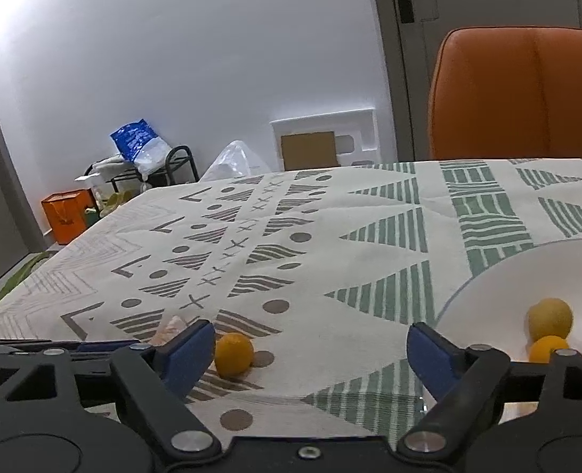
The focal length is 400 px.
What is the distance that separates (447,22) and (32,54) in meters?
2.34

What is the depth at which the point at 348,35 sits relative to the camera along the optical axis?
1.46 metres

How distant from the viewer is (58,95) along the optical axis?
2004mm

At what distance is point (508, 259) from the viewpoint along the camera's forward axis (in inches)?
8.13

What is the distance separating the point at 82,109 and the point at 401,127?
5.765 ft

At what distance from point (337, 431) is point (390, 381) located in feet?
0.13

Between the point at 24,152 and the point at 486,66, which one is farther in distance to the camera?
the point at 24,152

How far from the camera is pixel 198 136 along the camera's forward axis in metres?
1.89

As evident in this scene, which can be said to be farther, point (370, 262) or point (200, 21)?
point (200, 21)

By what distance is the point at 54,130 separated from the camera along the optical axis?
84.64 inches

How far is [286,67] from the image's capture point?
5.265ft

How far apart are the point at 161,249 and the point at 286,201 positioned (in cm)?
14.4

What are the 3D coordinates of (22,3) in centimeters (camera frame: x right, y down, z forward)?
(-170.7, -144.1, 174.2)

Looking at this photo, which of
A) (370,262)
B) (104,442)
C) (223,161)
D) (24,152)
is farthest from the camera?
(24,152)

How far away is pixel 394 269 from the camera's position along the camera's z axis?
0.28 meters

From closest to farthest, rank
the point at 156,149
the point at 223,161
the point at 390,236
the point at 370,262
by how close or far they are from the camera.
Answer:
the point at 370,262, the point at 390,236, the point at 223,161, the point at 156,149

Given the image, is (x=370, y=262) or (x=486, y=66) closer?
(x=370, y=262)

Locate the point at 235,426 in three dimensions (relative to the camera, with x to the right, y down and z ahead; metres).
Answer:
(-0.031, 0.102, 0.196)

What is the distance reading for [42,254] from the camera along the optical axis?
7.765ft

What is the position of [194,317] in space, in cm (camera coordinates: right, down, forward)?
(-7.1, 5.8, 28.0)

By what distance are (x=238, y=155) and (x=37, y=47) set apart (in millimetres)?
1584

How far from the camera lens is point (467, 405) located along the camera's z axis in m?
0.07

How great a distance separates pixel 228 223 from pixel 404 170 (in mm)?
209
